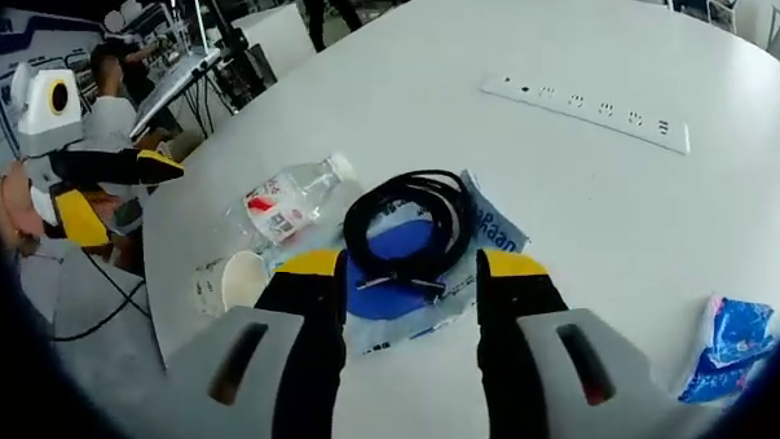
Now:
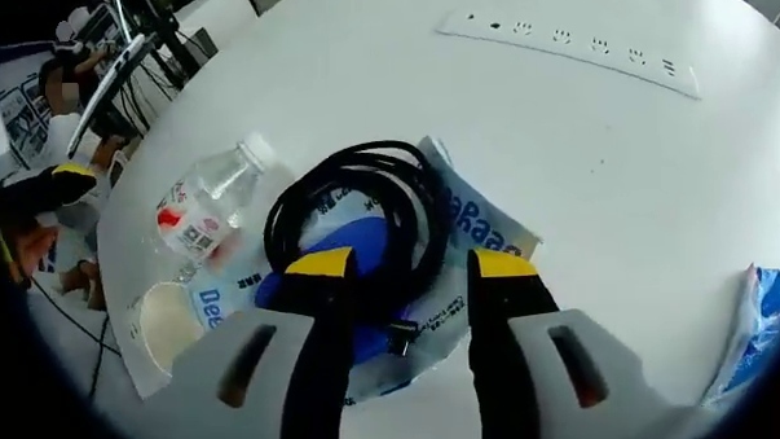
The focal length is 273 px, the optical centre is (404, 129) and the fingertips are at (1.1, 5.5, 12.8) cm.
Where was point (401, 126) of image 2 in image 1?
[447, 160]
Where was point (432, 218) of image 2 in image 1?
[462, 223]
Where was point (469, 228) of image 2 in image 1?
[486, 229]
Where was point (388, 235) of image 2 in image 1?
[432, 231]
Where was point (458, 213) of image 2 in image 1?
[480, 220]
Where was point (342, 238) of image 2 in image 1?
[396, 233]
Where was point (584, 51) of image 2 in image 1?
[592, 113]
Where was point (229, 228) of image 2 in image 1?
[308, 220]
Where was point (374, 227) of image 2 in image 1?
[421, 226]
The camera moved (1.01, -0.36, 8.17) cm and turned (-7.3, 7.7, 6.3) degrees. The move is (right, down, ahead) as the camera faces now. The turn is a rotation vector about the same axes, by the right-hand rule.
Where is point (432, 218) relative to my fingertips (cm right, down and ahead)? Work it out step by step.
In image 1: (462, 223)
Lens distortion: too large to triangulate
Depth ≈ 13.8 cm
Right of the camera ≈ 1.5 cm
Down from the camera ≈ 4.7 cm
Offset = (right, down, depth) - fingertips = (1.5, 4.7, 13.8) - (1.1, 5.5, 12.8) = (0.4, -0.8, 1.0) cm
Would the fingertips close on that exact spot? maybe
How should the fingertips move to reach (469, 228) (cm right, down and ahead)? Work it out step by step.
In image 1: (486, 229)
Lens distortion: too large to triangulate
Depth ≈ 12.7 cm
Right of the camera ≈ 3.2 cm
Down from the camera ≈ 4.9 cm
Offset = (right, down, depth) - fingertips = (3.2, 4.9, 12.7) - (1.1, 5.5, 12.8) = (2.1, -0.6, -0.1) cm
Would the fingertips close on that exact spot? maybe
